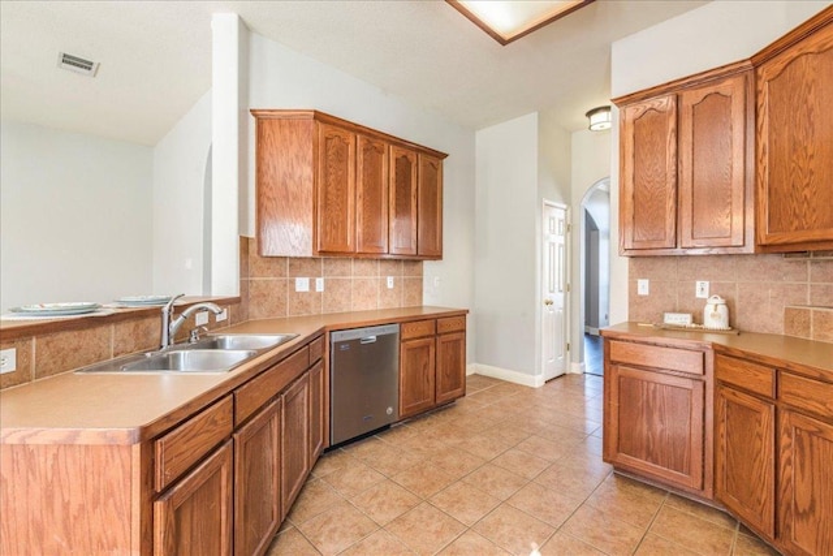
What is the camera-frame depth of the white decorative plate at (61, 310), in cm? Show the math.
Edge pixels: (9, 311), (101, 307)
True size parallel to the image plane ≈ 36.5 cm
Size in the image = √((101 - 9)² + (311 - 307)²) = 92 px
Focal length ≈ 380 px
Distance = focal length × true size / size in the image = 380 × 36.5 / 92 = 150.8 cm
